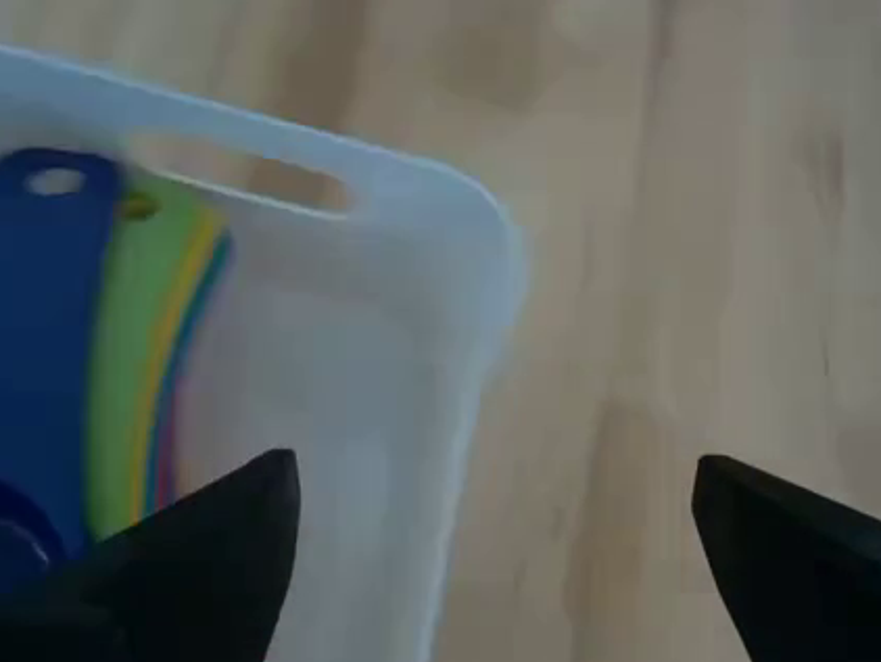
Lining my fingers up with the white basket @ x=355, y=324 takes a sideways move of 4.1 cm left.
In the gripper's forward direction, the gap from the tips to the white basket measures 11.1 cm.
